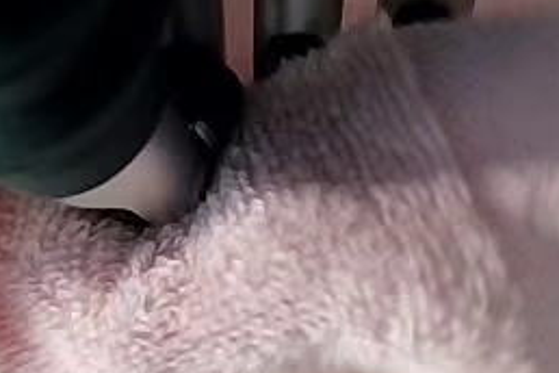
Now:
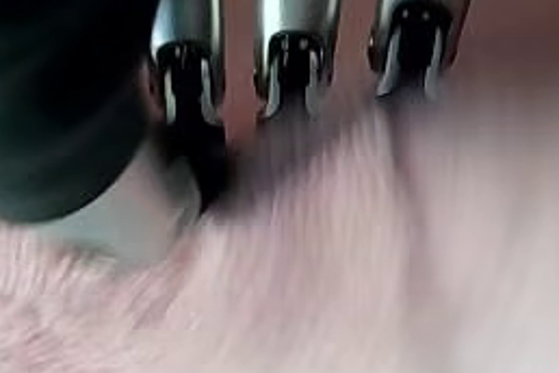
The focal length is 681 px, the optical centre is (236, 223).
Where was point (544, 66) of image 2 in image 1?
moved
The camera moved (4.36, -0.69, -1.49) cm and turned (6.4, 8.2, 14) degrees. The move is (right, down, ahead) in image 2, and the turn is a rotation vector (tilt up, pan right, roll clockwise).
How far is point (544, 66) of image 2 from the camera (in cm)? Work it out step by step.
Match in image 1: it moved, so can't triangulate
Depth by eye ≈ 13.1 cm
